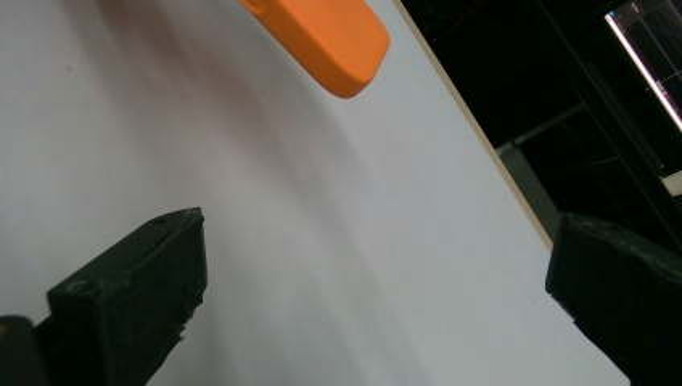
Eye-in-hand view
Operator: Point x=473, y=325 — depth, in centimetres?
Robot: ~23.3 centimetres
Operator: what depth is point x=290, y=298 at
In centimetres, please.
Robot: ~15.7 centimetres
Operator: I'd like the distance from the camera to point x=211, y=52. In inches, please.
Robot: ~7.6 inches
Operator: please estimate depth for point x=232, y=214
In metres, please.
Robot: ~0.157 metres
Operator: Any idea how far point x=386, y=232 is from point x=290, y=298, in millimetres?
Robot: ~85 millimetres
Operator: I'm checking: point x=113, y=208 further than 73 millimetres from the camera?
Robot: yes
